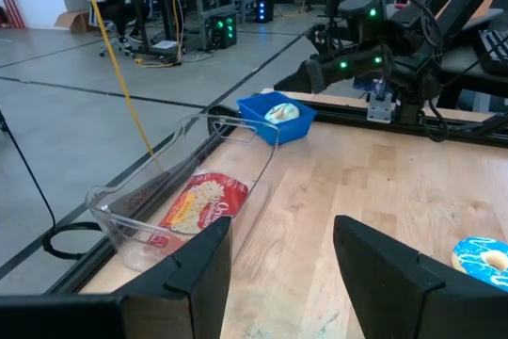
Input: If the gripper were to line up with the donut at (x=486, y=259), would it shift left or right? Return JSON.
Output: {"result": "right"}
Input: How far should the hand move laterally to line up with the red food packet at (x=212, y=197) (cm)? Return JSON. Use signs: + is right.
Output: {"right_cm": -7.3}
Input: vertical gripper-frame offset to the donut at (x=486, y=259) (cm)? Return JSON. Count down as positive.
Output: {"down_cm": 15.8}
Input: If the hand keeps moving straight where it points, how far until the fingertips are level with the donut at (x=486, y=259) (cm)? Return JSON.
Output: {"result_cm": 19.8}
